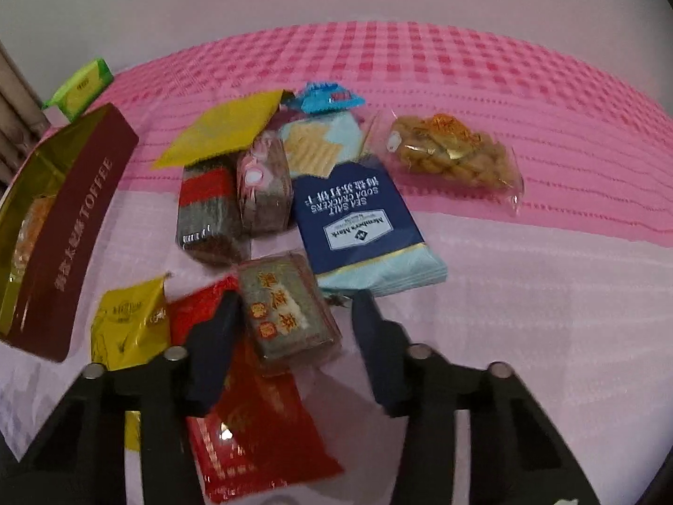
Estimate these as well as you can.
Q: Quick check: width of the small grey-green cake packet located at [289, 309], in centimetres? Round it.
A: Something like 3 cm.
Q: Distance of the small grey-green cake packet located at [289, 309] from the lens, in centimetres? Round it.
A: Somewhere near 11 cm.
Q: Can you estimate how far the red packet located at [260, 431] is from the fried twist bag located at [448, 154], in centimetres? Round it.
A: That's roughly 15 cm.
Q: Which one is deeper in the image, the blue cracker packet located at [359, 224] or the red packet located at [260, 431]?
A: The farther one is the blue cracker packet.
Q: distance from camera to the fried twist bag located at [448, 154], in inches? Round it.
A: 5 in from the camera.
